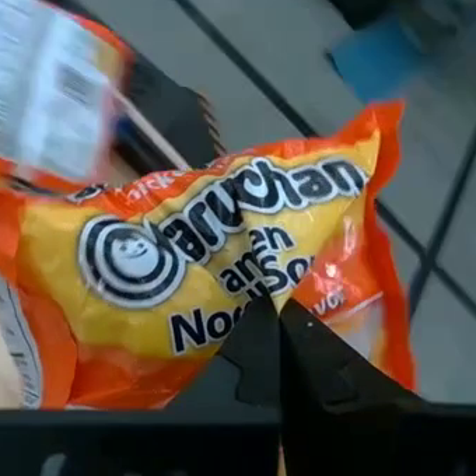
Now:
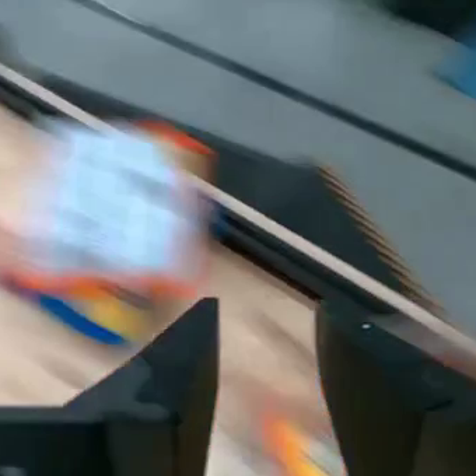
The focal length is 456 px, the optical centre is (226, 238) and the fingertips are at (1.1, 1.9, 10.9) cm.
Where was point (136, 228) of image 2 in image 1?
[42, 111]
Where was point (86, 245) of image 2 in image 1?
out of view
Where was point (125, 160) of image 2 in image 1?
[41, 32]
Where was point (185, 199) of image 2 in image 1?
[96, 95]
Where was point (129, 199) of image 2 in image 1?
[39, 77]
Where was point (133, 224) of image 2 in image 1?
[38, 104]
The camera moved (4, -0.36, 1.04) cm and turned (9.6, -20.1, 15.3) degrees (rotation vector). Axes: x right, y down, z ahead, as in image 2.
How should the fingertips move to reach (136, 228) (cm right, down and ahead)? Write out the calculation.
Match in image 1: (42, 111)
Lens distortion: small
Without the rotation = (42, 111) rotated by (-9.6, 20.1, -15.3) degrees = (198, 224)
Shift in x = 198 - 136 = 62 px
Pixels from centre = 198 - 226 = -28 px
Depth = (focal length × move right - pixels from centre × move ahead) / shift = (456 × 4 - (-28) × 1.04) / 62 = (1824 - (-29.12)) / 62 = 1853.12 / 62 = 29.9 cm
Right of the camera = (x - centre x) × depth / focal length = (136 - 226) × 29.9 / 456 = -5.9 cm
Down from the camera = (y - centre y) × depth / focal length = (228 - 238) × 29.9 / 456 = -0.7 cm
From the fingertips = (right, down, depth) - fingertips = (-5.9, -0.7, 29.9) - (1.1, 1.9, 10.9) = (-7.0, -2.6, 19.0) cm
Would the fingertips close on that exact spot? no
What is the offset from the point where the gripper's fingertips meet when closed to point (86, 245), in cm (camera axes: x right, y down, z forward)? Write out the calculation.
Match in image 1: out of view, so can't triangulate
Estimated depth ≈ 30.0 cm
Right of the camera = (x - centre x) × depth / focal length = (86 - 226) × 30.0 / 456 = -9.2 cm
Down from the camera = (y - centre y) × depth / focal length = (245 - 238) × 30.0 / 456 = 0.5 cm
From the fingertips = (right, down, depth) - fingertips = (-9.2, 0.5, 30.0) - (1.1, 1.9, 10.9) = (-10.3, -1.4, 19.1) cm
Would the fingertips close on that exact spot? no
